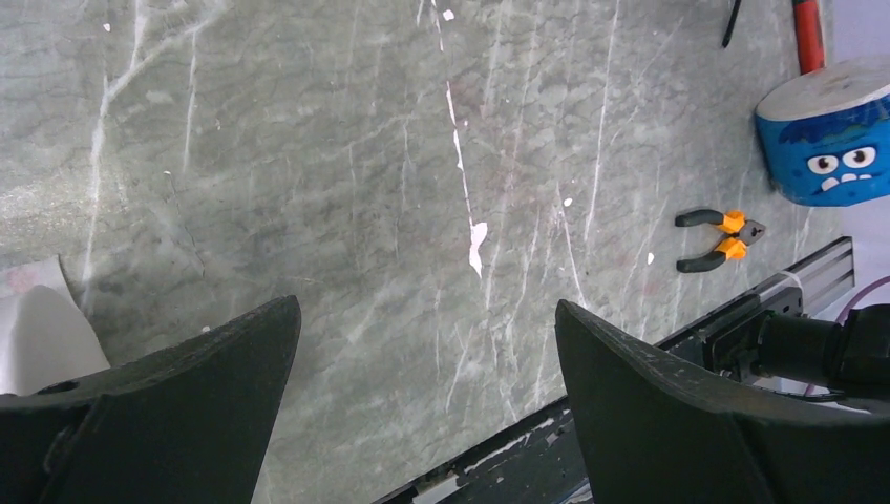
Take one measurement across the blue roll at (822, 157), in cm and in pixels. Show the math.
Physical span ≈ 13.5 cm
Edge pixels: (822, 69), (822, 206)
Span in the image = 206 − 69 = 137 px
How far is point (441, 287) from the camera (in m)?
0.262
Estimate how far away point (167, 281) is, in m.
0.189
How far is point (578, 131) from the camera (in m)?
0.319
